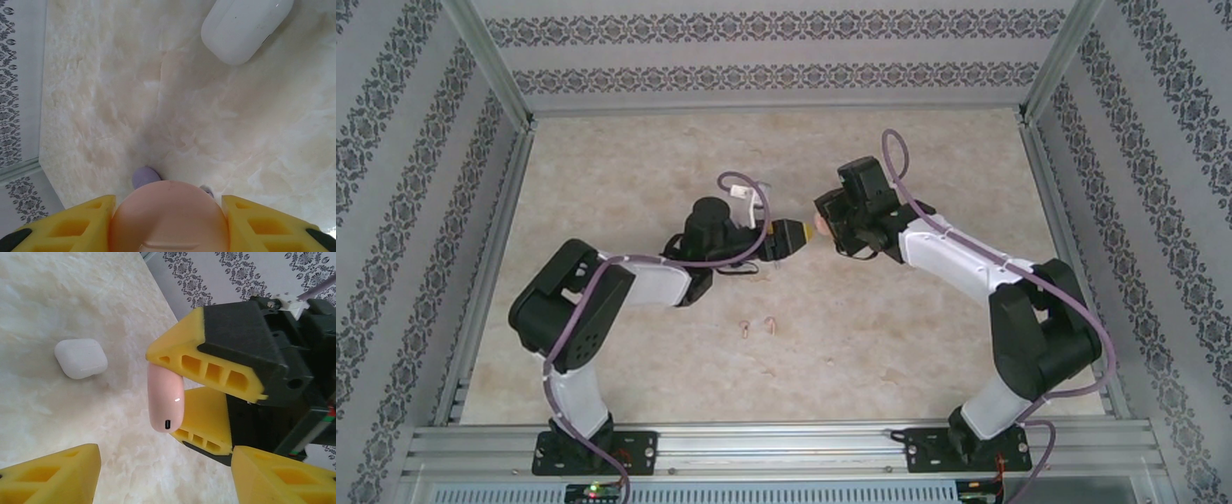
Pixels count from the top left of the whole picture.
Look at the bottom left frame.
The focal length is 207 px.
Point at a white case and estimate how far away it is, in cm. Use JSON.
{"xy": [81, 358], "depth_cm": 22.1}
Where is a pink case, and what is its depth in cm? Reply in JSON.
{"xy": [164, 401], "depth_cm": 10.9}
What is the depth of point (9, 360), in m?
0.180
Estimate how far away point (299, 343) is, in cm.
10.3
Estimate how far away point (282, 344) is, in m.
0.096
